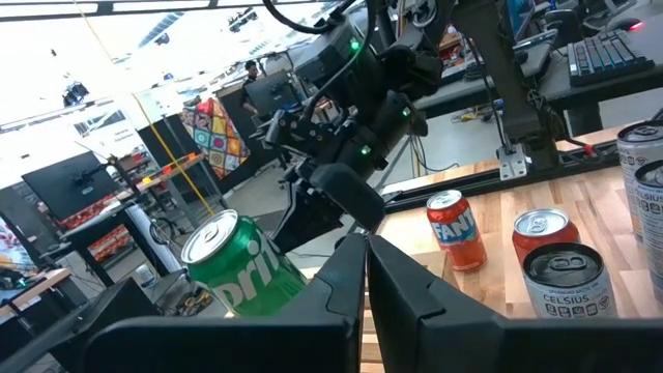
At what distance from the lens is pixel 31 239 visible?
3.462m

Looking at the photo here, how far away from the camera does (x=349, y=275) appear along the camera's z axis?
0.075 m

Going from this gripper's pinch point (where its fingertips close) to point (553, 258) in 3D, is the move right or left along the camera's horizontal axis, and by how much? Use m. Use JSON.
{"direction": "right", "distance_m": 0.169}

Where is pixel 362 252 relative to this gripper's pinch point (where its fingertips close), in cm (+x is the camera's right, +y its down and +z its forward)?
(-0.3, -0.2, -2.0)

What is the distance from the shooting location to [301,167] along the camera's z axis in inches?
12.95

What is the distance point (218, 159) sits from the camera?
5707 mm

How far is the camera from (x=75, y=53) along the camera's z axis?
459.6 centimetres

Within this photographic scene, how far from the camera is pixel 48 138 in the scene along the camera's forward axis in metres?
4.514

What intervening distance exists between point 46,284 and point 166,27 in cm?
433.4

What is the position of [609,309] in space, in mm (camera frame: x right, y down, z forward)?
(204, 89, 246)

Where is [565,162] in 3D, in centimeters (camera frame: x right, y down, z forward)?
(45.6, -5.4, 65.8)

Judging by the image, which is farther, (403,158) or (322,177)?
(403,158)

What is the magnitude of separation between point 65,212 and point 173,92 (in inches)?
128.03

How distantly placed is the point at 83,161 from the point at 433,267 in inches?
134.65

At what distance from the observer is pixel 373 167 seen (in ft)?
1.096

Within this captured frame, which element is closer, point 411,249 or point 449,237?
point 449,237

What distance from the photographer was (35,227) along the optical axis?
11.309ft

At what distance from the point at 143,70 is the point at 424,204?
5.662 meters

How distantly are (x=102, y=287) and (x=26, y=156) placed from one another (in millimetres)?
2686

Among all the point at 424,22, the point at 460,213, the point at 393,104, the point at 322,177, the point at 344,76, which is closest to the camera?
the point at 322,177

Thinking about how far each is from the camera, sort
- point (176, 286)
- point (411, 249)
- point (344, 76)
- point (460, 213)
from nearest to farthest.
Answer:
point (344, 76) → point (460, 213) → point (411, 249) → point (176, 286)

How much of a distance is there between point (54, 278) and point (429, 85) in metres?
2.783

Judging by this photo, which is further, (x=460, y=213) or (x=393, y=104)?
(x=460, y=213)

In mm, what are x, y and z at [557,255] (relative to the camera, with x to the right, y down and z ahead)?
(182, 54, 271)

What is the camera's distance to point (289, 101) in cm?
460.3

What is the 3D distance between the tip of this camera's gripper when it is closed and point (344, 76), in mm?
229

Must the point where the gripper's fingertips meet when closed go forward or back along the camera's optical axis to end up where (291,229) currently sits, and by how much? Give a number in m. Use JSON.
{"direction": "forward", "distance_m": 0.211}
